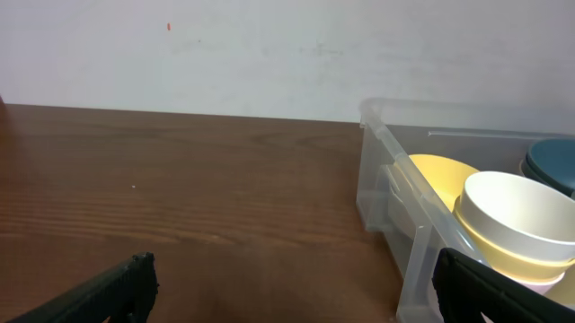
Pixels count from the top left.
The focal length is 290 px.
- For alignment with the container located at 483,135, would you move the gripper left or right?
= right
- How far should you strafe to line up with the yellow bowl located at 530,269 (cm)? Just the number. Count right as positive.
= 15
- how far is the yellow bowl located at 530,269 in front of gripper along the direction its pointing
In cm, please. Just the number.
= 6
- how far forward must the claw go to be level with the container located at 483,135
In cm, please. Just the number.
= 29
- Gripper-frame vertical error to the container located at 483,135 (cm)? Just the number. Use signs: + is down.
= 6
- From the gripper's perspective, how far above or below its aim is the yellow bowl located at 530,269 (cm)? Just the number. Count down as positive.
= 7
